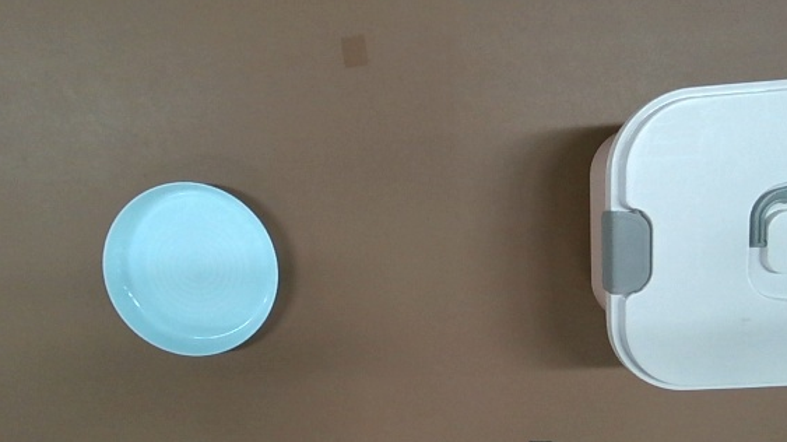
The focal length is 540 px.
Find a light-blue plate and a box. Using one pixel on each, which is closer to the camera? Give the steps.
Light-blue plate: pixel (192, 269), depth ~ 58.0 cm
Box: pixel (715, 260), depth ~ 41.4 cm
Depths: 41.4 < 58.0
Closer: box
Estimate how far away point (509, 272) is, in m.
0.573
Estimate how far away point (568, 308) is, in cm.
57.8
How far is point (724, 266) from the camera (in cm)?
41.4
